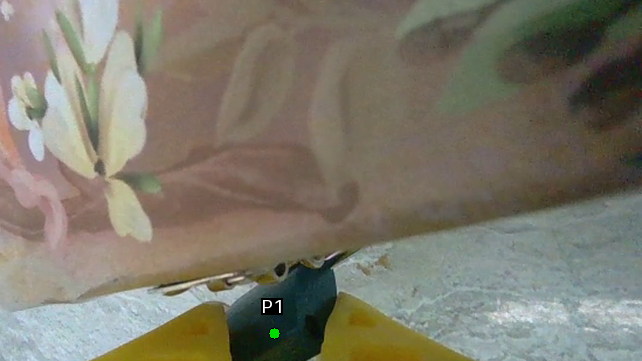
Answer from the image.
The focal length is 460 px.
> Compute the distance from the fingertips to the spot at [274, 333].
roughly 0.012 m
